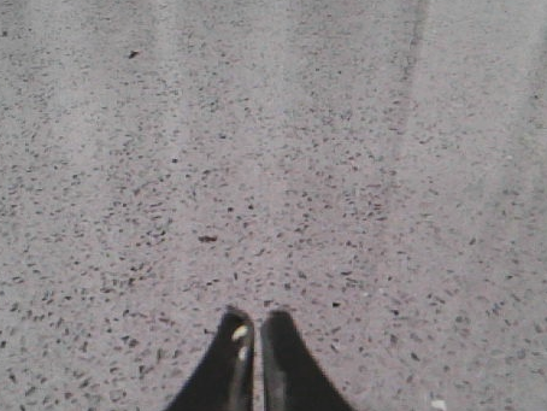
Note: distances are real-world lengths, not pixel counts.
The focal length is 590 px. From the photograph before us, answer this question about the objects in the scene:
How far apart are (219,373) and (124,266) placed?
105 mm

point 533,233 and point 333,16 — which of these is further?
point 333,16

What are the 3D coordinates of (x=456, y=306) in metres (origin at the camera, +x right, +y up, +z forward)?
(0.054, -0.030, 0.179)

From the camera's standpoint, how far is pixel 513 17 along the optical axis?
1.198ft

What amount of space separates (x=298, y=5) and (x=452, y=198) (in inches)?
8.01

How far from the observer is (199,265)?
188 mm

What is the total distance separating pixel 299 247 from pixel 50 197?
93mm

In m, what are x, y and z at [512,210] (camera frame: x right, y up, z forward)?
(0.086, -0.002, 0.216)

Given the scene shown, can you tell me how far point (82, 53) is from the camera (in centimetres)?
30.9

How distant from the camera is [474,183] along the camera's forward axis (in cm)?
22.8

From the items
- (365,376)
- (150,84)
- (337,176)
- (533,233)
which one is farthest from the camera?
(150,84)

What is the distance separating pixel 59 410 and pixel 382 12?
11.90 inches

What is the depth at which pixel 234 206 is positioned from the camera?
21.2cm

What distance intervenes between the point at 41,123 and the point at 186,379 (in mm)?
147

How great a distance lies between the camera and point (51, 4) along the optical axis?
0.362 m

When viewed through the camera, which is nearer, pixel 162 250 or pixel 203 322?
pixel 203 322

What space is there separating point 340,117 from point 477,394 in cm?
14.2

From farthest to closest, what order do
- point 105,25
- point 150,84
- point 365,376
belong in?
point 105,25, point 150,84, point 365,376

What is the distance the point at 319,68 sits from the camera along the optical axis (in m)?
0.303

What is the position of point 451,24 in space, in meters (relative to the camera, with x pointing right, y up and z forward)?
(0.106, 0.108, 0.354)

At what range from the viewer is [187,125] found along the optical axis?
255 mm

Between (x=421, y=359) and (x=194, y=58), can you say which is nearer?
(x=421, y=359)

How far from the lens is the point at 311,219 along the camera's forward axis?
20.8 centimetres
